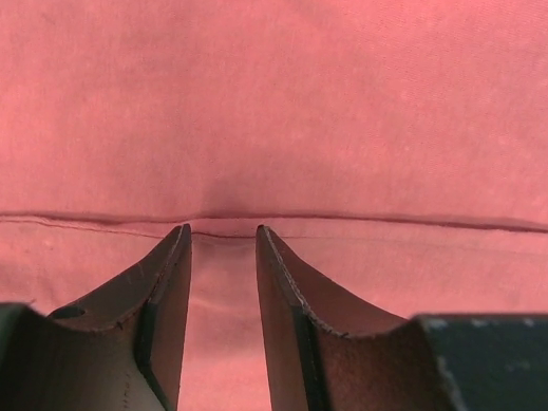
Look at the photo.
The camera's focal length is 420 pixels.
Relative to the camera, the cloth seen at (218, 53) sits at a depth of 0.145 m.
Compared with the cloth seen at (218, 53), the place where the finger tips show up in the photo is lower.
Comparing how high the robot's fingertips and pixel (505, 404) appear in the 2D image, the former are higher.
